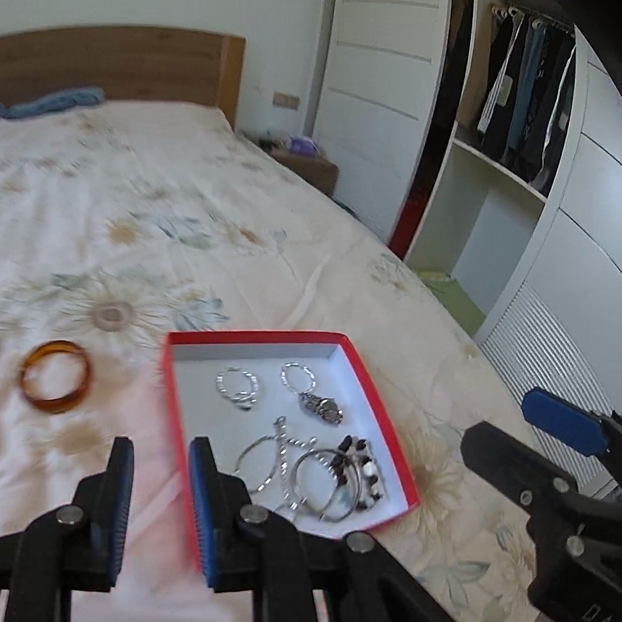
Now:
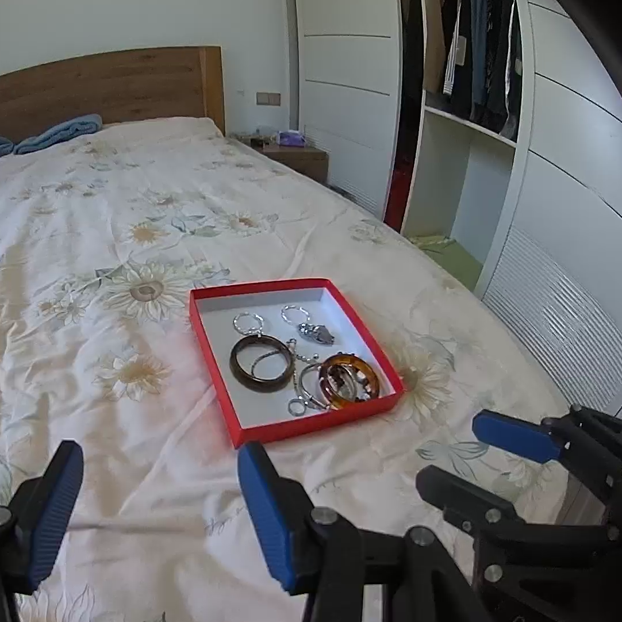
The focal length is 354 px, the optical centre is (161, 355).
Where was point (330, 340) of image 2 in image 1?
[337, 419]
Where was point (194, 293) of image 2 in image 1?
[173, 336]
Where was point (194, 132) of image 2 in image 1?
[201, 122]
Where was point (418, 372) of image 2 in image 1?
[432, 472]
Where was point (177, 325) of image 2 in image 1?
[144, 373]
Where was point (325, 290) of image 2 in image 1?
[338, 348]
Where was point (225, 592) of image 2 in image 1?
out of view
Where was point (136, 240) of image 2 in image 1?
[111, 240]
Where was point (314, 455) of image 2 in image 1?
hidden
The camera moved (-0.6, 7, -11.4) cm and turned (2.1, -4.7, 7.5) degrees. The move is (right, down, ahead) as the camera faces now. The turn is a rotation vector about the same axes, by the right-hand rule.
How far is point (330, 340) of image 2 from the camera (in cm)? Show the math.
In image 1: (337, 419)
Lens distortion: too large to triangulate
Depth ≈ 41.5 cm
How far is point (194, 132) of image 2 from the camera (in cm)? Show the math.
In image 1: (201, 122)
Lens distortion: too large to triangulate
Depth ≈ 129.1 cm
